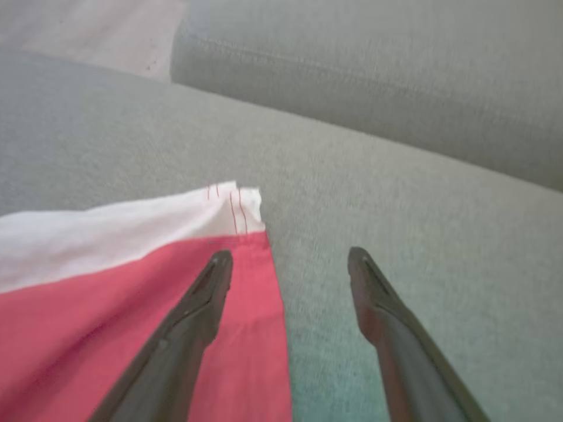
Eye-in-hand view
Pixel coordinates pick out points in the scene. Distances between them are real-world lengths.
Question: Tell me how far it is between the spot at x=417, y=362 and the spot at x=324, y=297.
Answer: Best guess: 8.1 cm.

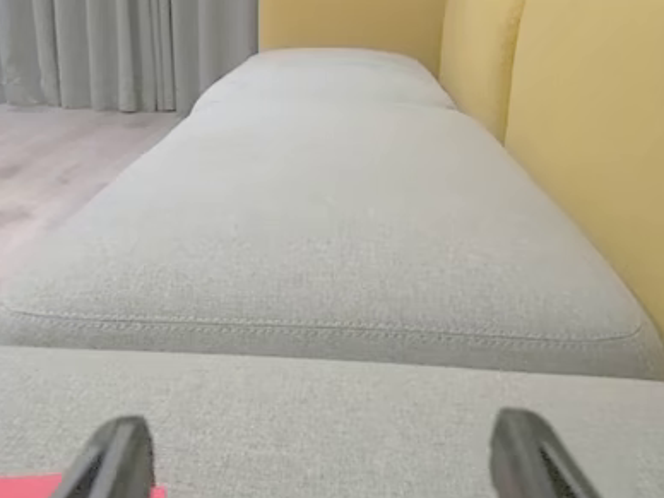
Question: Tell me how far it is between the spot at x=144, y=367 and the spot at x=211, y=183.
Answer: Best guess: 46.4 cm.

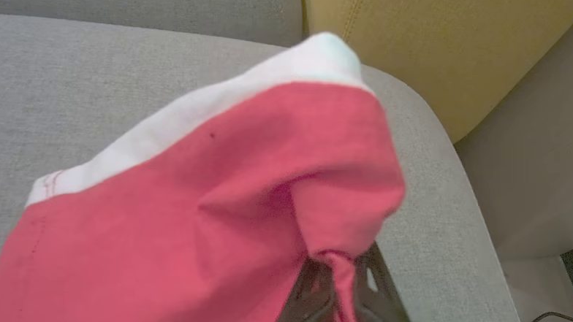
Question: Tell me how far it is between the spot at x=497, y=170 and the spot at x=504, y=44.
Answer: Best guess: 22.4 cm.

